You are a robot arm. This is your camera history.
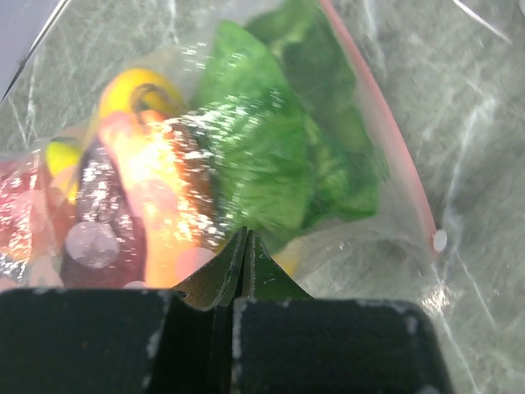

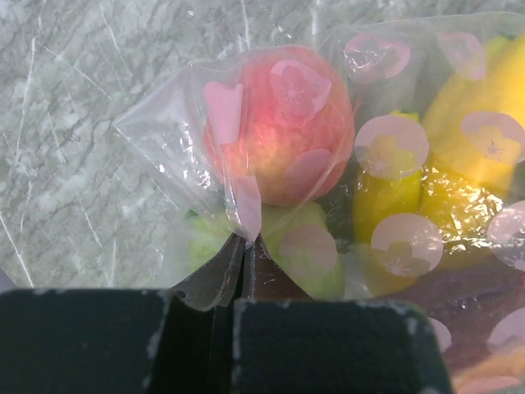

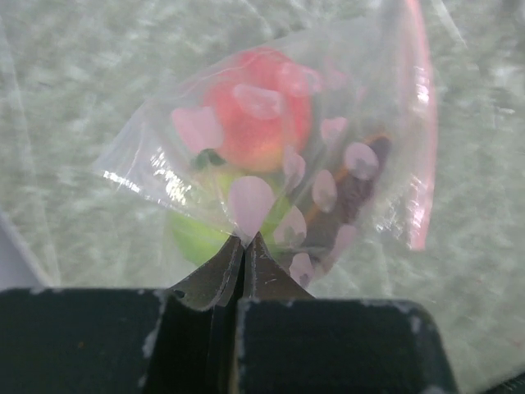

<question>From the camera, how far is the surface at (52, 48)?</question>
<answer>0.333 m</answer>
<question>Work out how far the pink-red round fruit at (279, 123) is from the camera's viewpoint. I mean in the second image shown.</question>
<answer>0.149 m</answer>
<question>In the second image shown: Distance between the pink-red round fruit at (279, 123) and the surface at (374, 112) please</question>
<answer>0.069 m</answer>
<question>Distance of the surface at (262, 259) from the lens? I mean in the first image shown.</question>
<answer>0.104 m</answer>
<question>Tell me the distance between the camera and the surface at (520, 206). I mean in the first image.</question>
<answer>0.225 m</answer>
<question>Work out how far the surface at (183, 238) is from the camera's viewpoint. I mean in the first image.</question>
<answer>0.155 m</answer>
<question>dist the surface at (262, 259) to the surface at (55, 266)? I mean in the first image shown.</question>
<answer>0.136 m</answer>
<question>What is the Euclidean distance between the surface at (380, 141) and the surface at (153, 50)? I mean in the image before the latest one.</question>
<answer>0.164 m</answer>
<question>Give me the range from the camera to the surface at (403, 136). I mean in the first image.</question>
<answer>0.251 m</answer>
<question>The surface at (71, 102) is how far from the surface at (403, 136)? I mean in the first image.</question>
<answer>0.360 m</answer>
